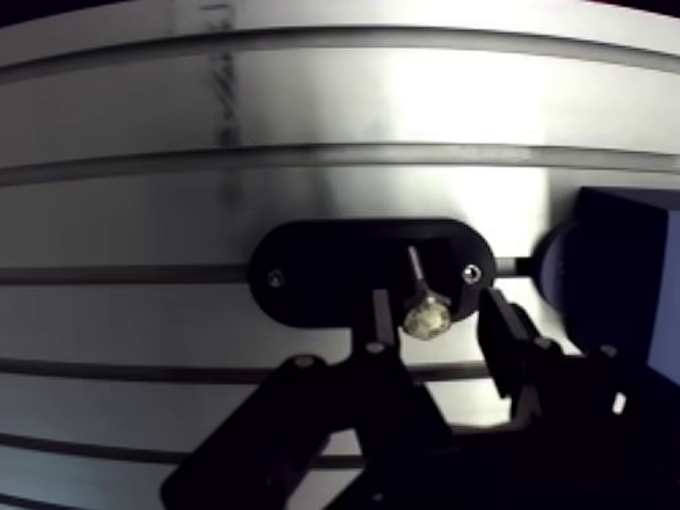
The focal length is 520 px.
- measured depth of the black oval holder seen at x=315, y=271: 8.3 in
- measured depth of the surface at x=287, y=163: 8.6 in
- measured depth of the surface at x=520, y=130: 8.3 in
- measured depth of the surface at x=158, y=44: 8.1 in
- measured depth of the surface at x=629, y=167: 8.6 in
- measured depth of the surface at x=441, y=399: 9.5 in
